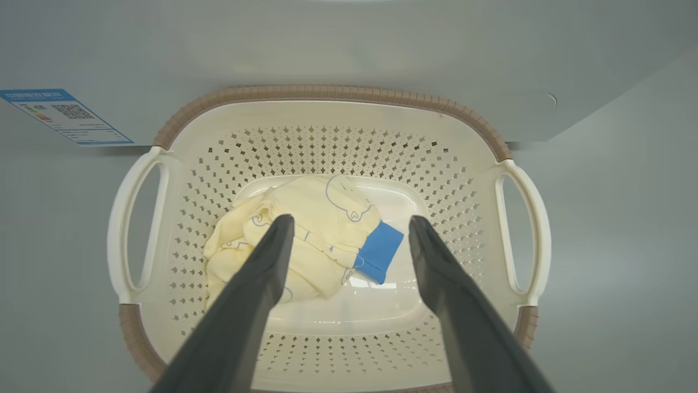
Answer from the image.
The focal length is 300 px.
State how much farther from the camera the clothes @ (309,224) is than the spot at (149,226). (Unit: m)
0.073
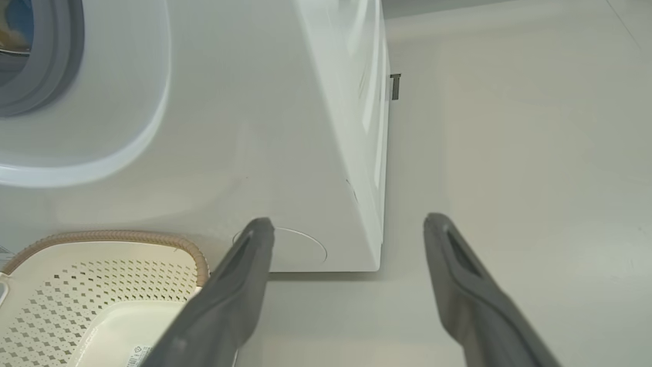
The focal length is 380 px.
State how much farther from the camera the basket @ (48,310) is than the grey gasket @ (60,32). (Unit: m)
0.232
